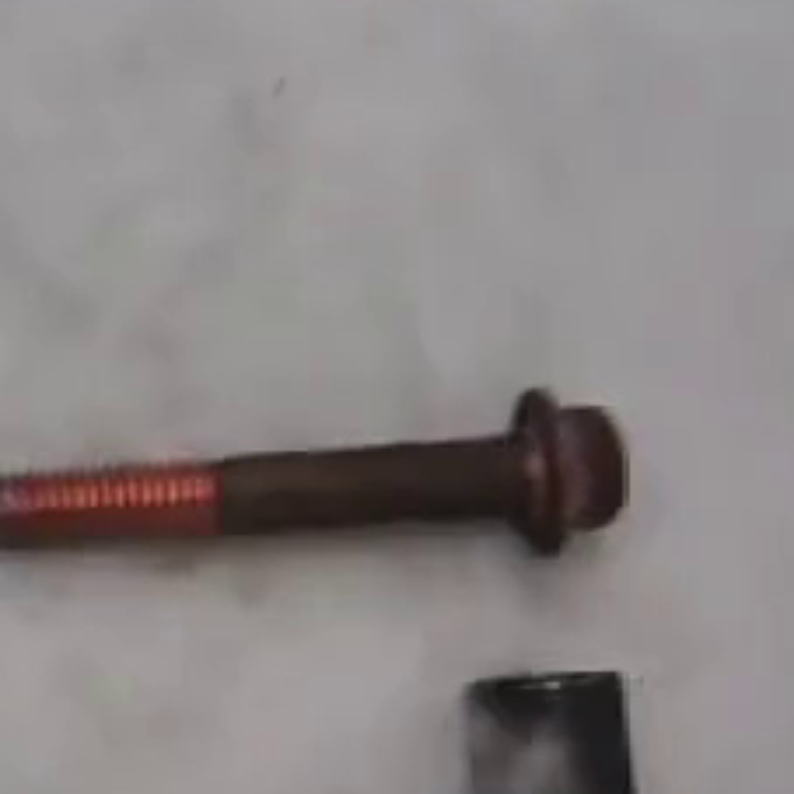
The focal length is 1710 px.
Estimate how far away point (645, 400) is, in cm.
21.6
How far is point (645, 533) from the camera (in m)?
0.21
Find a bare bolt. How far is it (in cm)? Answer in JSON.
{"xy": [550, 477], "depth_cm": 19.7}
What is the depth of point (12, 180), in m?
0.20
